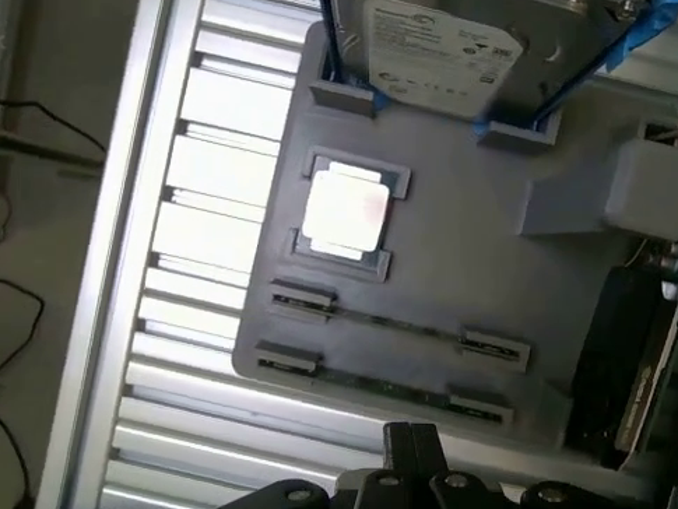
The camera is separated from the blue bracket at x=660, y=7 by 15 centimetres.
The estimated depth of the square processor at x=347, y=209 from the camera is 30 centimetres.
The Euclidean distance from the blue bracket at x=660, y=7 to the square processor at x=347, y=209 measures 18 centimetres.
The estimated depth of the point at x=534, y=237 from the camera is 31 centimetres.
The distance from the camera to the grey tray at x=481, y=281 is 31 centimetres.
